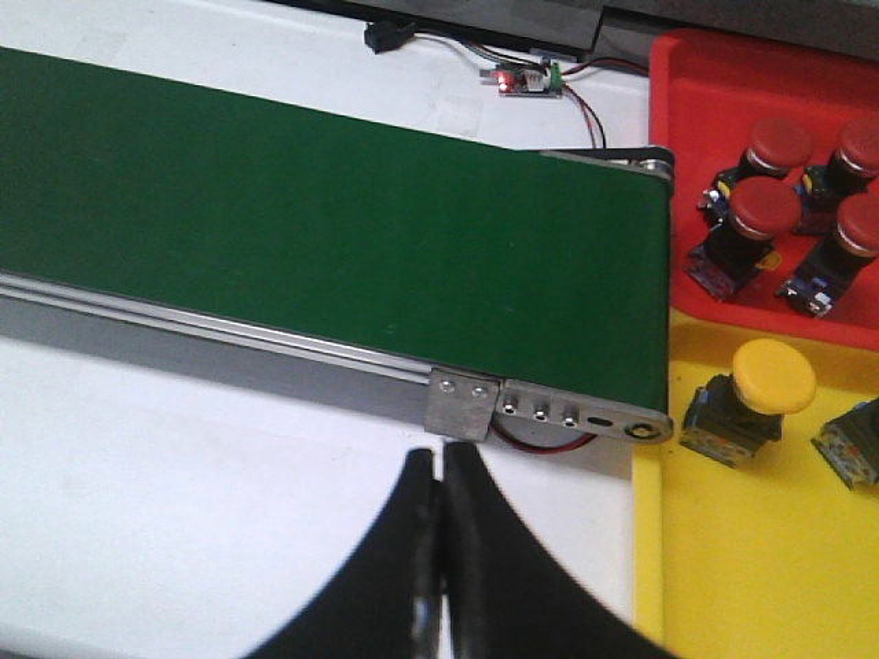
Would you mind estimating how wide the red button at pixel (x=779, y=143) is? Roughly is fine.
4 cm.
Not the length, the width: how wide is the yellow button at pixel (x=773, y=376)? Roughly is fine.
4 cm.
Measure how far the yellow button at pixel (x=773, y=376) and the red button at pixel (x=779, y=143) are from each other. Roughly is fine.
16 cm.
Tell me the distance from the viewpoint to the yellow tray at pixel (x=758, y=552). Roughly is fine.
34 cm.
